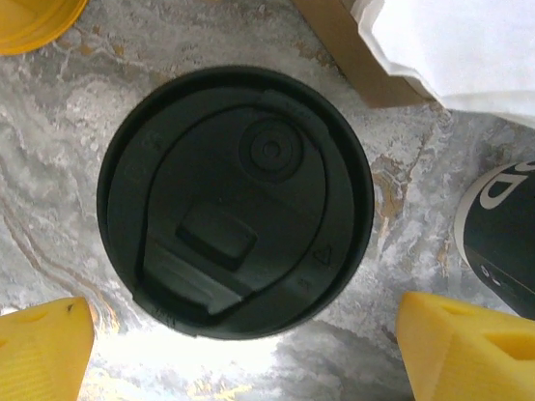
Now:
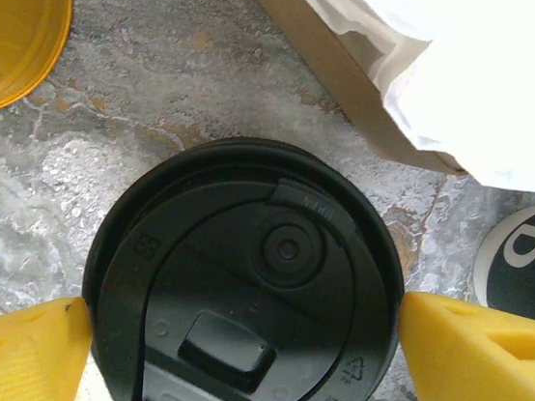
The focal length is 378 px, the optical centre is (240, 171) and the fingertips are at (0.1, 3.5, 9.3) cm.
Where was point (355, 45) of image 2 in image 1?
out of view
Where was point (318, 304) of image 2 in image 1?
[295, 201]
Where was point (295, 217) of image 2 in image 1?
[278, 123]
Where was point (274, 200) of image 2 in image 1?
[261, 104]
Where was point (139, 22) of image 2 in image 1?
out of view
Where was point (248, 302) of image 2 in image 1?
[235, 193]
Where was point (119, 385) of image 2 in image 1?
[122, 259]
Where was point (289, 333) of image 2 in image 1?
[269, 222]
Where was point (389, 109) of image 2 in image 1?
[364, 37]
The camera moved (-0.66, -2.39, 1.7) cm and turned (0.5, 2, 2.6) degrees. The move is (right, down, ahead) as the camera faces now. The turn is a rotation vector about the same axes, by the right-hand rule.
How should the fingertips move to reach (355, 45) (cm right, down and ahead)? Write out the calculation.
Match in image 1: out of view, so can't triangulate
Depth by eye ≈ 9.6 cm
Right of the camera = (x − centre x) × depth ÷ focal length = (355 − 240) × 9.6 ÷ 378 = 2.9 cm
Down from the camera = (y − centre y) × depth ÷ focal length = (45 − 171) × 9.6 ÷ 378 = -3.2 cm
From the fingertips = (right, down, depth) − fingertips = (2.9, -3.2, 9.6) − (0.1, 3.5, 9.3) = (2.8, -6.7, 0.3) cm
Between the fingers? no
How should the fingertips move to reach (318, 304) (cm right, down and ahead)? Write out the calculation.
Match in image 1: (295, 201)
Lens distortion: small
Without the rotation = (295, 201) rotated by (-0.5, -2, -2.6) degrees = (283, 202)
Parallax in y = 202 − 304 = -102 px
Pixels from centre = 202 − 171 = 31 px
Depth = (focal length × move down − pixels from centre × move ahead) ÷ parallax = (378 × (-2.39) − 31 × 1.7) ÷ (-102) = (-903.42 − 52.7) ÷ (-102) = -956.12 ÷ (-102) = 9.4 cm
Right of the camera = (x − centre x) × depth ÷ focal length = (318 − 240) × 9.4 ÷ 378 = 1.9 cm
Down from the camera = (y − centre y) × depth ÷ focal length = (304 − 171) × 9.4 ÷ 378 = 3.3 cm
From the fingertips = (right, down, depth) − fingertips = (1.9, 3.3, 9.4) − (0.1, 3.5, 9.3) = (1.8, -0.2, 0.1) cm
Between the fingers? yes
